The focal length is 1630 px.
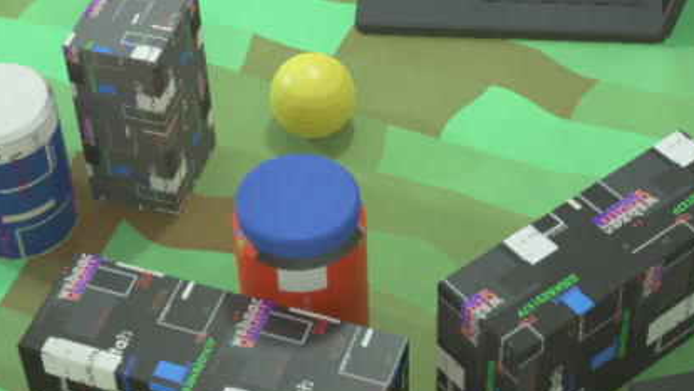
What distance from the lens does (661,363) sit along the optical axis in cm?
96.5

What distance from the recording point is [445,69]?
3.758ft

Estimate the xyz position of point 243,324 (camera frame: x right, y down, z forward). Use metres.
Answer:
(-0.056, 0.070, 0.888)

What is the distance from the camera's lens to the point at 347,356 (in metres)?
0.87

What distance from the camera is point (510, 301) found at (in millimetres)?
872

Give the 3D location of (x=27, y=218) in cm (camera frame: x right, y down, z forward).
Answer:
(-19.8, 1.5, 100.4)

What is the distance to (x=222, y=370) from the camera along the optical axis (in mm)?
867

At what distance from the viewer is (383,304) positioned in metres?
1.00

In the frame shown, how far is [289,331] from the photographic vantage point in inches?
34.82

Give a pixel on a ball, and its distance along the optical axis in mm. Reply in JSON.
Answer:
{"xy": [312, 94], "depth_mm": 1061}

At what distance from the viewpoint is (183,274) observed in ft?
3.35

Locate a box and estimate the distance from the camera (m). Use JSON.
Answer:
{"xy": [220, 386], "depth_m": 0.860}
